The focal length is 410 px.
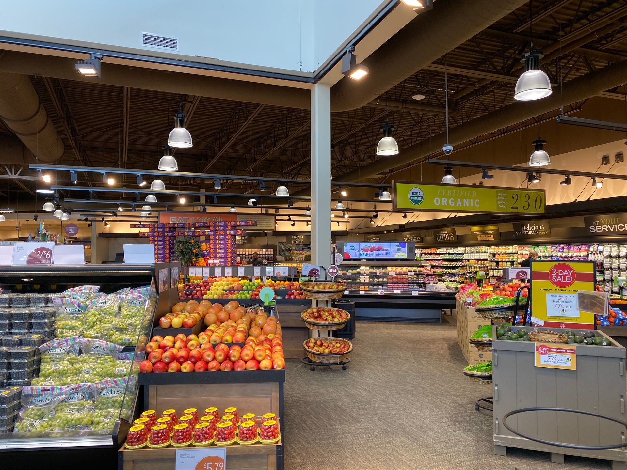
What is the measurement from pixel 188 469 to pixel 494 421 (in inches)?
93.4

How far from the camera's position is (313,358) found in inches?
217

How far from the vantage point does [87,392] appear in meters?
2.67

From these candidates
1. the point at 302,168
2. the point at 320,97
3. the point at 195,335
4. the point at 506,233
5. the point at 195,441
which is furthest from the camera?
the point at 302,168

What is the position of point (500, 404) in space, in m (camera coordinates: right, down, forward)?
(1.52, 1.38, 3.31)

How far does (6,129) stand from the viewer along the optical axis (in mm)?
11617

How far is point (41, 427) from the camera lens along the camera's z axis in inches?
98.4

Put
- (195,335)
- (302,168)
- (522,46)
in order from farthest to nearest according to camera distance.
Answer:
(302,168)
(522,46)
(195,335)

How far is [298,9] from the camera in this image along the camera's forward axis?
5.44m

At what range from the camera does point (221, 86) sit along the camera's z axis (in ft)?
22.7

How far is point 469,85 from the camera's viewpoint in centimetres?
937

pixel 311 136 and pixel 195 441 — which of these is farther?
pixel 311 136

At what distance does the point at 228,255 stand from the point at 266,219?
5.26 meters

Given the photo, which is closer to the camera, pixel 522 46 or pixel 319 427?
pixel 319 427

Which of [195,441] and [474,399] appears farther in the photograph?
[474,399]

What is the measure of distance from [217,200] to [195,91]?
13993 millimetres

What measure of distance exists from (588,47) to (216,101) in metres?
8.08

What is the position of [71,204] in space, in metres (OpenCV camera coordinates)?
(-12.78, -1.61, 21.44)

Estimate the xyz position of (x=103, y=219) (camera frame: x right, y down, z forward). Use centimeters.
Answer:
(-1062, -78, 2050)

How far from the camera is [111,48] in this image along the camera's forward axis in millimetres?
4707

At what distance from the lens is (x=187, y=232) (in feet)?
50.4

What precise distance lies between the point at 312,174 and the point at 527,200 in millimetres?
5070

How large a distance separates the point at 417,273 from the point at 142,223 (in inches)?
708
